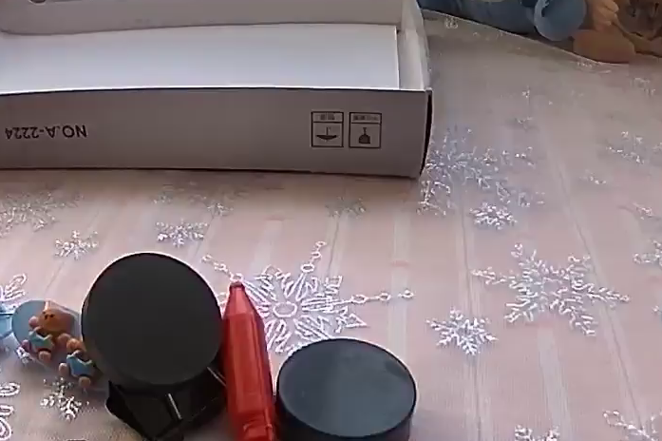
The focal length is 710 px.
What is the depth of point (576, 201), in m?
0.26
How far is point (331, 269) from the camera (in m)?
0.22
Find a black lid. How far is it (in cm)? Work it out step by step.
Location: (348, 396)
Edges: (275, 389), (410, 418)
Size in pixels = sqrt((410 - 275)^2 + (418 - 389)^2) = 138 px
True size ≈ 3.1 cm
Depth = focal length * true size / size in pixels = 710 * 3.1 / 138 = 15.9 cm
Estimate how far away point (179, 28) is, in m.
0.45
